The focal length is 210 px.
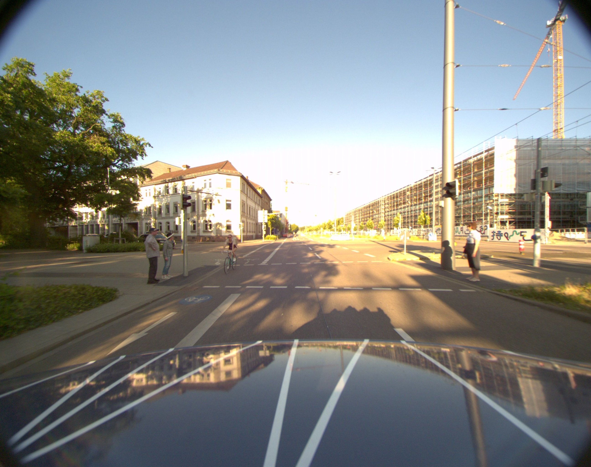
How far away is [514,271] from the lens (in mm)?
7326

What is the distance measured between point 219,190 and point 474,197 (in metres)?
60.2

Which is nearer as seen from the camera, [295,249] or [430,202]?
[295,249]

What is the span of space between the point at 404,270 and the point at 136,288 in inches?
382

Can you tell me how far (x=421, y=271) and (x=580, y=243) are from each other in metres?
36.5

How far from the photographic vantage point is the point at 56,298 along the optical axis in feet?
13.4

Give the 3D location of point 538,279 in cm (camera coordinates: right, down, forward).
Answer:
(723, 132, 621)

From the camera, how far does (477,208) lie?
51153mm

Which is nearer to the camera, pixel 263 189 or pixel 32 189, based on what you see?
pixel 32 189

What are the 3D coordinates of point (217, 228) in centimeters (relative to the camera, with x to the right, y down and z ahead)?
(-1368, -133, 3596)

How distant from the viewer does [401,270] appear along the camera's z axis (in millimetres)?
8478

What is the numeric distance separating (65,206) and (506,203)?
76.9 m

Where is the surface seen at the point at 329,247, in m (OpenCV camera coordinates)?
(3.28, 1.19, 20.51)

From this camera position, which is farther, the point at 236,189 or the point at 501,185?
the point at 501,185

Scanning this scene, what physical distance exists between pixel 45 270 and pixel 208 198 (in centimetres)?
2918

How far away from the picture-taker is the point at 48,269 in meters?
9.31

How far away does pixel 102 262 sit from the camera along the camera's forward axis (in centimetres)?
1181

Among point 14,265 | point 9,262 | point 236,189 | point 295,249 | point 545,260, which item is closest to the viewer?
point 545,260

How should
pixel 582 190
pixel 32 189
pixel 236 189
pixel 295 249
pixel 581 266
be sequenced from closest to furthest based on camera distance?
pixel 581 266 → pixel 295 249 → pixel 32 189 → pixel 236 189 → pixel 582 190

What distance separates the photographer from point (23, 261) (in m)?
12.1

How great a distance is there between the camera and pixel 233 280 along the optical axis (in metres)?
7.70

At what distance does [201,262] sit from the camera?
12.1 meters

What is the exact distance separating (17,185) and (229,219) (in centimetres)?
2655
